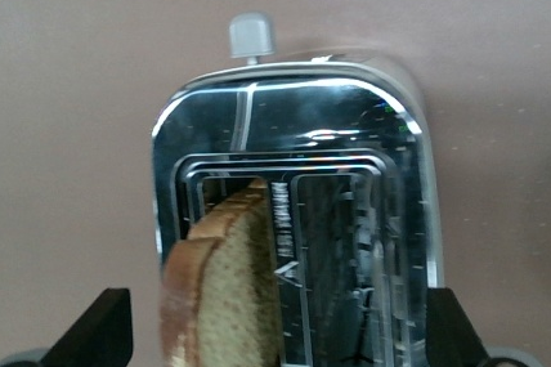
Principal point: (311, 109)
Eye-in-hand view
What are the coordinates, in mm, of the bread slice in a camera-centered frame with axes x forward, y left, z up?
(245, 45, -97)
